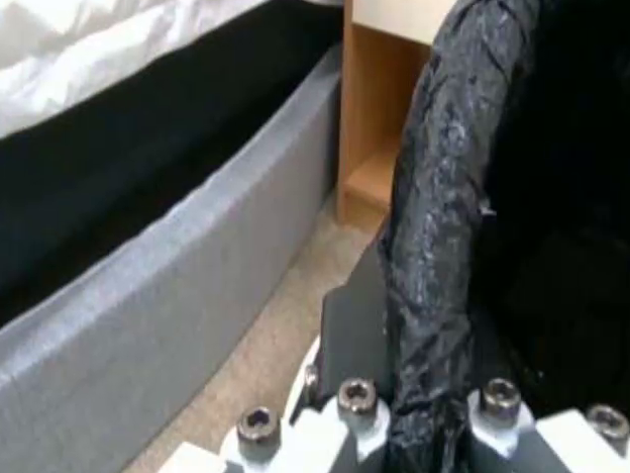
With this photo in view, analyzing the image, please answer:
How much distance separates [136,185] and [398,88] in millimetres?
544

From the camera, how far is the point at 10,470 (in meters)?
0.455

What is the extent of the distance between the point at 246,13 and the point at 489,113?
57.1 centimetres

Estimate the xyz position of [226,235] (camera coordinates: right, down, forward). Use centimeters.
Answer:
(-10.6, 0.0, 61.0)

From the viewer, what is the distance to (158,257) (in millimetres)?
531

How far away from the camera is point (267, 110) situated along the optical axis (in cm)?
74.3

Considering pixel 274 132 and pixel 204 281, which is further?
pixel 274 132

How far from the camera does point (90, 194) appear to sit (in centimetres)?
52.3

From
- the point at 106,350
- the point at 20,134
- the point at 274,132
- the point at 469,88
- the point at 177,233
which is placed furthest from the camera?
the point at 274,132

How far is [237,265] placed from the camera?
0.651 metres

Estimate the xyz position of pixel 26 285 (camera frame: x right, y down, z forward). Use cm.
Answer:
(-27.5, 3.6, 48.8)

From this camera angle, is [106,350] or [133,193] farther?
[133,193]

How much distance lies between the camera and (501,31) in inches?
4.61

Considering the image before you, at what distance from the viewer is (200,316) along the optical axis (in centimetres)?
60.6

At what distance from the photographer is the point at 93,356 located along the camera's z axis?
48.7 cm

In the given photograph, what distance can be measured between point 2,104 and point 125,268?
163 mm

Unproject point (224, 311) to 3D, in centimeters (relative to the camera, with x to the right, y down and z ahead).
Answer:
(-11.7, 7.4, 65.0)

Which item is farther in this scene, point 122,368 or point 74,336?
point 122,368

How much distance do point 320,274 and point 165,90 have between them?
0.348 m

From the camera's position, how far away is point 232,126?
68.4cm

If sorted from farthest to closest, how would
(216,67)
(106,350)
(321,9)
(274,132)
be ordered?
(321,9) → (274,132) → (216,67) → (106,350)

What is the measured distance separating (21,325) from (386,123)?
0.664 m

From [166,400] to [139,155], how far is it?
0.714 feet
